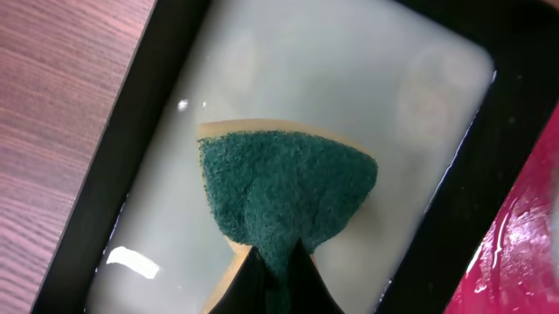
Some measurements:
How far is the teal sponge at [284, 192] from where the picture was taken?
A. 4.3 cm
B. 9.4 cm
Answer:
B
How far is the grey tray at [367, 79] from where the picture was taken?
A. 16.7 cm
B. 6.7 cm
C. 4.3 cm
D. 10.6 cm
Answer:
A
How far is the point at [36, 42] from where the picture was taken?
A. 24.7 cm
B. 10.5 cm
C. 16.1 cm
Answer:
C
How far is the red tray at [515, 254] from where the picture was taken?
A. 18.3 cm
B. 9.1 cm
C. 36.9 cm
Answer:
A
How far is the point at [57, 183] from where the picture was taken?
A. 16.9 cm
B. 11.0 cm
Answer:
A
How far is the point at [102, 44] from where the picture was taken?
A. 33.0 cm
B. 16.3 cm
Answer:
B
